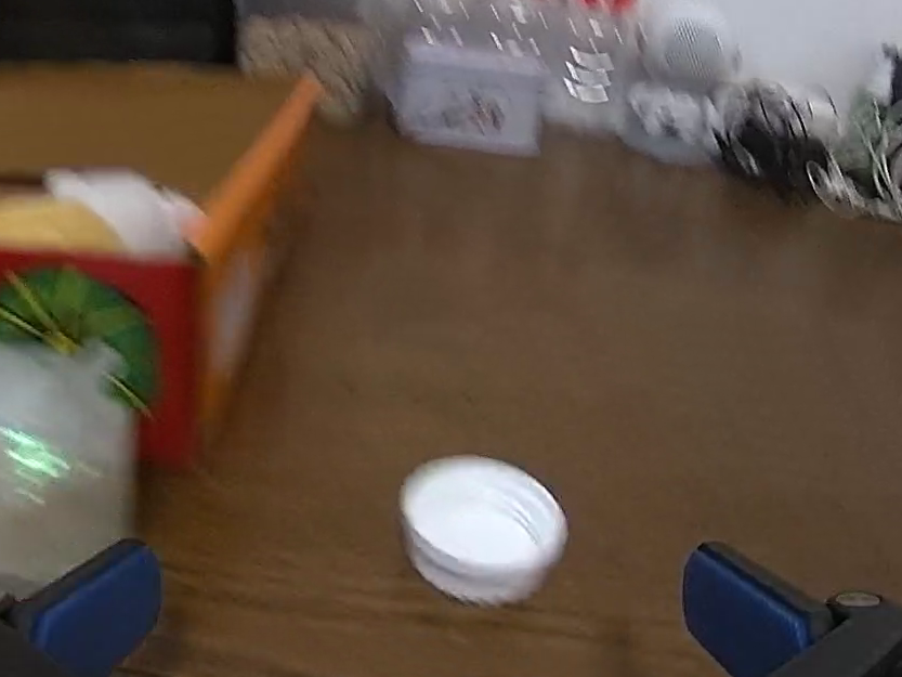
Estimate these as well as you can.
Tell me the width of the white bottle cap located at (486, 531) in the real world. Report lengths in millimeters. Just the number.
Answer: 42
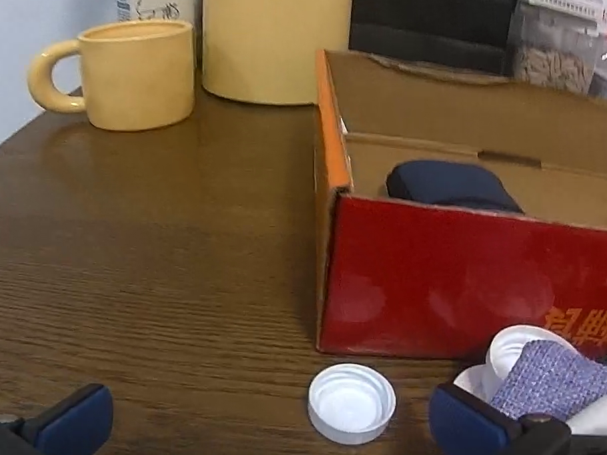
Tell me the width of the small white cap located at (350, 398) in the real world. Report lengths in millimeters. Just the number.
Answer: 30
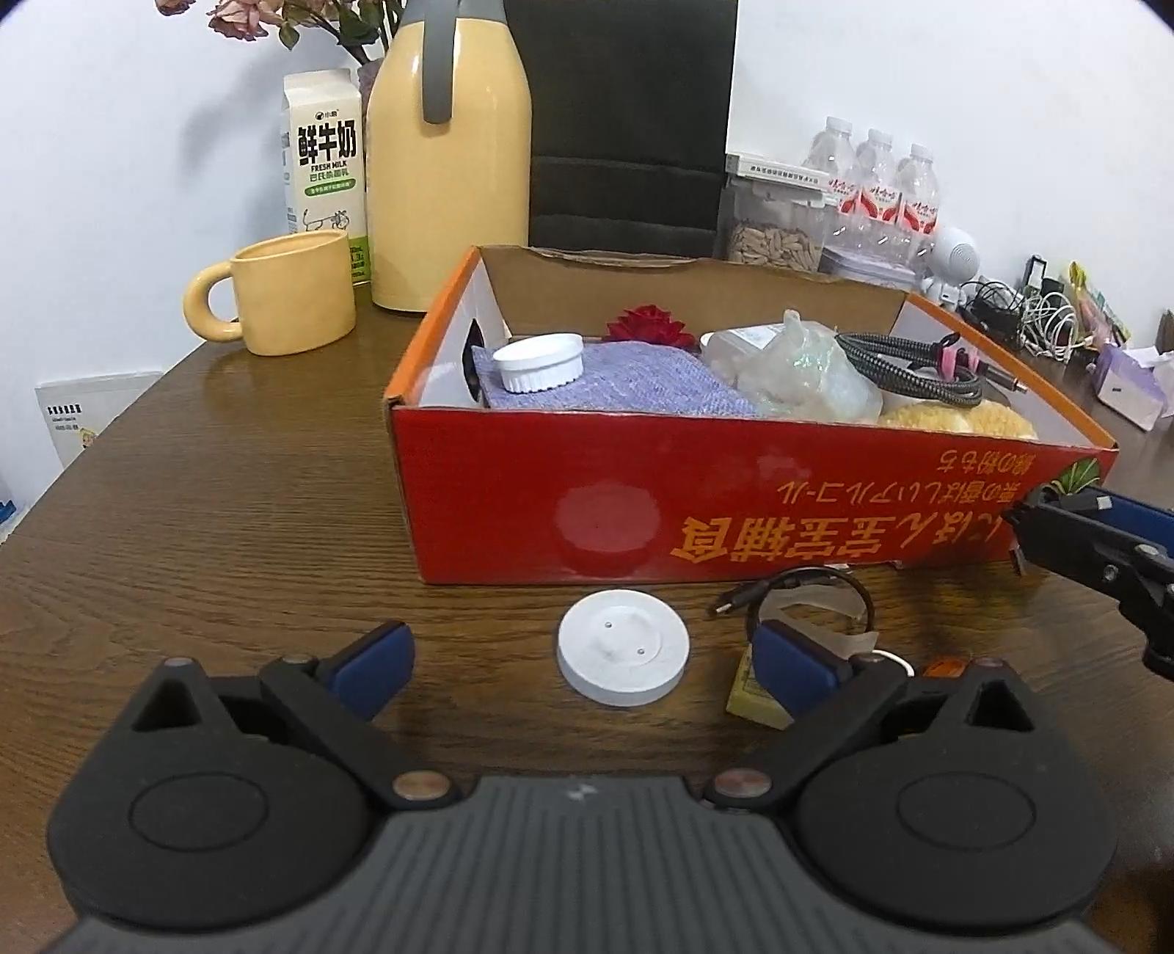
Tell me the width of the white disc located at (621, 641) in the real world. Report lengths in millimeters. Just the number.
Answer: 39
